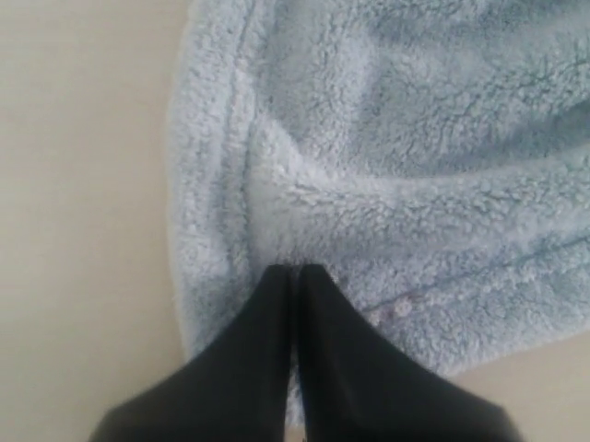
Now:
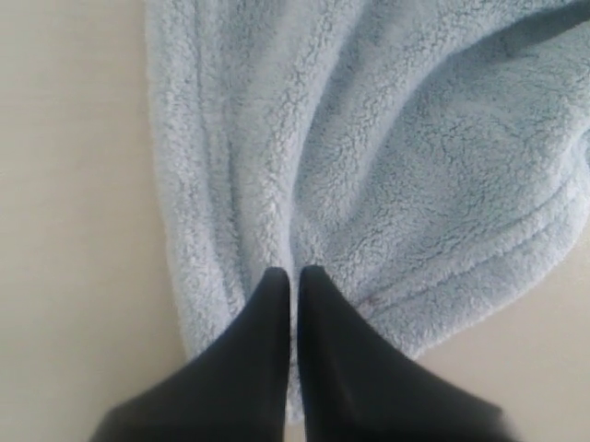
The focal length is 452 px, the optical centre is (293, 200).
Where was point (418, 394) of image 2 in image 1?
on the gripper
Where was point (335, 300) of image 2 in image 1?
on the gripper
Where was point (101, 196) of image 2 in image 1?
hidden
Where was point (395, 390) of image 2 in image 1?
on the gripper
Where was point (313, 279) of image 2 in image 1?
on the gripper
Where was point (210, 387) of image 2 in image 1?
on the gripper
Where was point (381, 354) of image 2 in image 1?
on the gripper
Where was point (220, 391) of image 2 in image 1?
on the gripper
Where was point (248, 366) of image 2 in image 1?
on the gripper
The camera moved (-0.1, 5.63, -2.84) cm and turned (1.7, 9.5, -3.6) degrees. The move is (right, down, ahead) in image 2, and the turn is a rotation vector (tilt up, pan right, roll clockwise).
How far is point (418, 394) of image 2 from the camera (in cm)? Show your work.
Same point in image 1: it moves with the camera, so can't triangulate
Estimated depth: about 6.0 cm
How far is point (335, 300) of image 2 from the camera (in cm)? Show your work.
Same point in image 1: it moves with the camera, so can't triangulate
Estimated depth: about 9.6 cm
